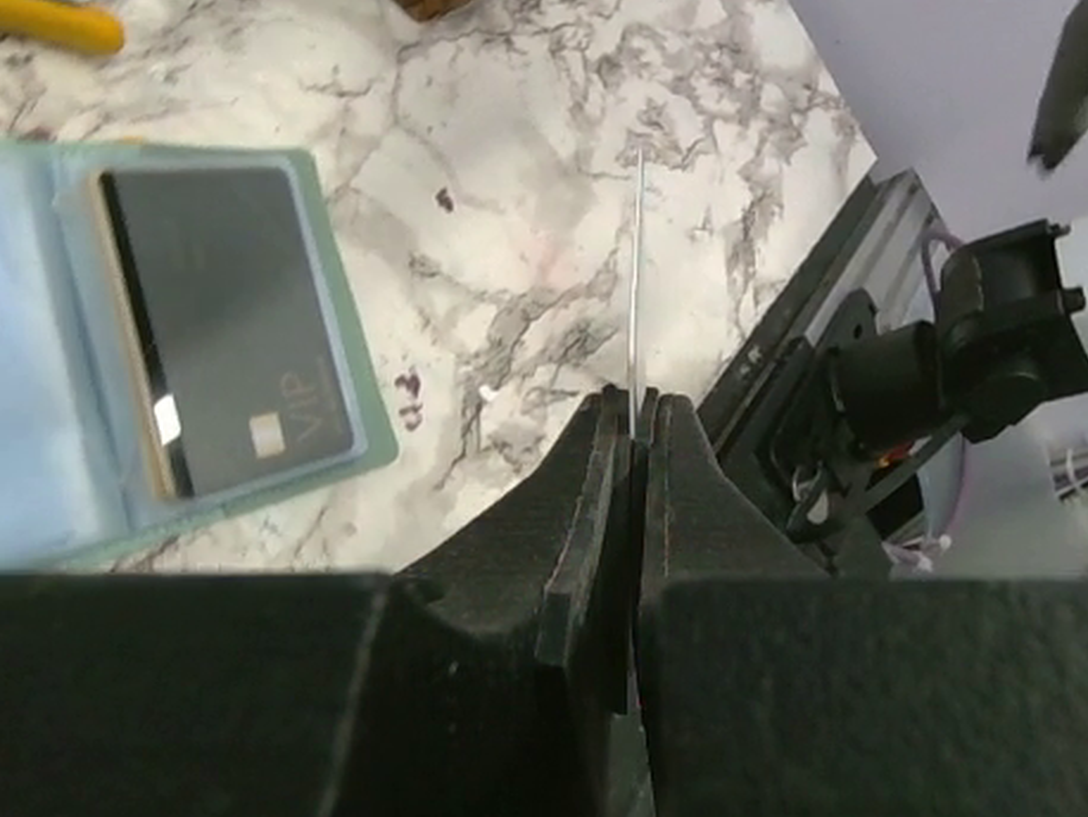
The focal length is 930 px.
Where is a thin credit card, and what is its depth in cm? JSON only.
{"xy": [217, 274], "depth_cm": 25.0}
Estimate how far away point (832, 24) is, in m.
0.746
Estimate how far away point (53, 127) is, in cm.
24.9
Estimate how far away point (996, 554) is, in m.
0.644
